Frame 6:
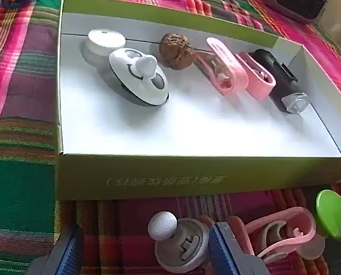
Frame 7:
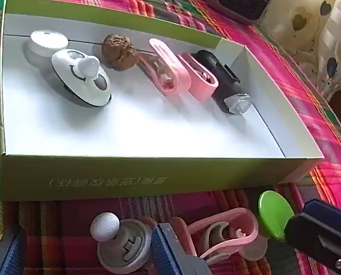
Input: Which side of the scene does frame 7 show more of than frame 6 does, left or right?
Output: right
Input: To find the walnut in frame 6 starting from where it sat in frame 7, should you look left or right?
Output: right
